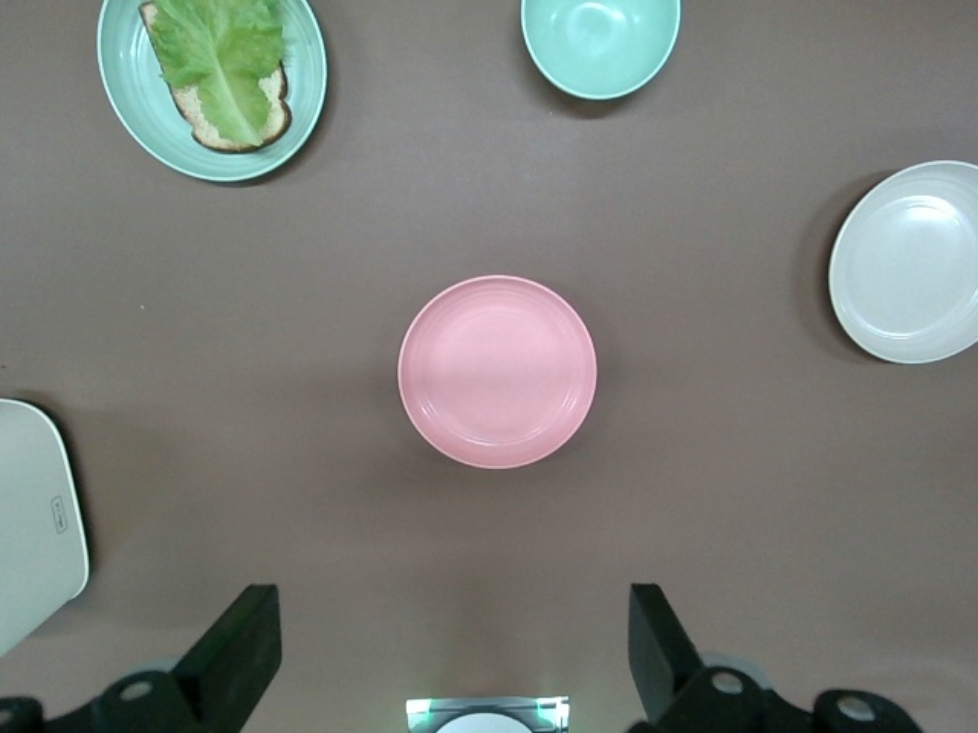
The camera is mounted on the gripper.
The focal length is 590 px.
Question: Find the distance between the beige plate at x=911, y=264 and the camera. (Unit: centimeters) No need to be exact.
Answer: Roughly 59 centimeters from the viewpoint.

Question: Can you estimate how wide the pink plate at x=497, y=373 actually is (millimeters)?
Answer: Somewhere near 198 millimeters.

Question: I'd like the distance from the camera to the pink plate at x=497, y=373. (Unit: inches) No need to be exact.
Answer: I'd estimate 24 inches.

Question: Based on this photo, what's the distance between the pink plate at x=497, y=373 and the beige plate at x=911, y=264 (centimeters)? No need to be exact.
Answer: Straight line: 43 centimeters.

